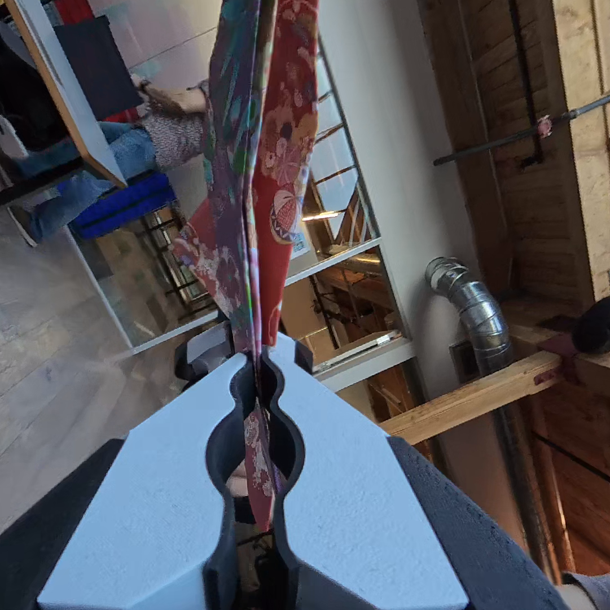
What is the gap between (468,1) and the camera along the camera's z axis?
155.54 inches

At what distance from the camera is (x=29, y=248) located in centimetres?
273.5

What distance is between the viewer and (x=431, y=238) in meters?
4.307

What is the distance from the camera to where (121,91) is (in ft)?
8.584

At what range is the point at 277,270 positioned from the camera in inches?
5.44

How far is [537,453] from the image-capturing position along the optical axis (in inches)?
189.19

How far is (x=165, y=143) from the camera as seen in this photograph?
319.2 centimetres

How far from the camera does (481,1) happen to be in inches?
150.43

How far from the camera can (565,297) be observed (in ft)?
12.927
